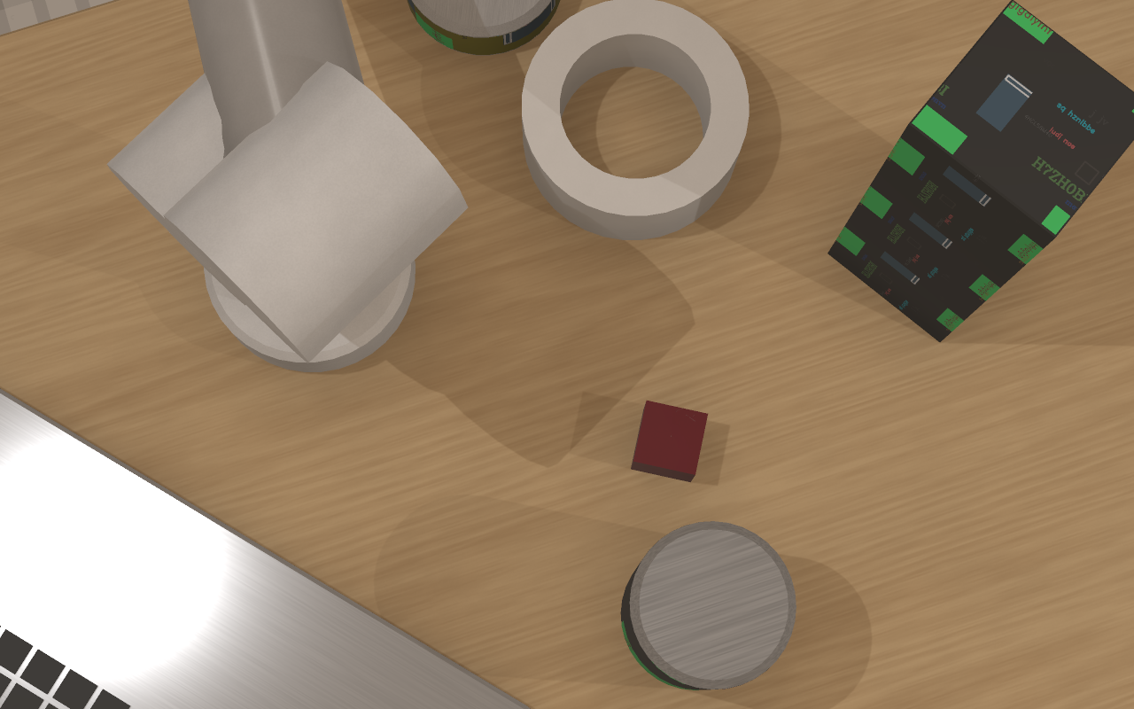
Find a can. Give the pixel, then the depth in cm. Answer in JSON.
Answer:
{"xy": [709, 607], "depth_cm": 79.0}

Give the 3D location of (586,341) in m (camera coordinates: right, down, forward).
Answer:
(0.010, -0.007, 0.924)

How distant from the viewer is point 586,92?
0.949 m

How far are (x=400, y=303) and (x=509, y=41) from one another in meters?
0.153

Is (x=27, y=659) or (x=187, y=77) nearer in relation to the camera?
(x=27, y=659)

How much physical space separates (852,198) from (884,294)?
0.055 metres

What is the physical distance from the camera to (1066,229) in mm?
937

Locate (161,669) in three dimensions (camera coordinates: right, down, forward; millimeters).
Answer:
(-199, 155, 879)

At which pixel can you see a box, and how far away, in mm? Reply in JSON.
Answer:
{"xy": [987, 173], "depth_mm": 717}

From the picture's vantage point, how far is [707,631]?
78.8cm

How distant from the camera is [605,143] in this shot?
37.16 inches

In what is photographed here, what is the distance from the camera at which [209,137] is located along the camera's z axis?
0.696 m

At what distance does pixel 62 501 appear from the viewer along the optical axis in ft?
2.933

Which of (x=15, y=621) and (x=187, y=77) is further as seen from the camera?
(x=187, y=77)

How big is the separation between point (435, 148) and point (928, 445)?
0.299m

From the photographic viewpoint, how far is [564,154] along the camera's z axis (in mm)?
892

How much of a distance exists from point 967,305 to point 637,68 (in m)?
0.224

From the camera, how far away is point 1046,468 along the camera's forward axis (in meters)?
0.914
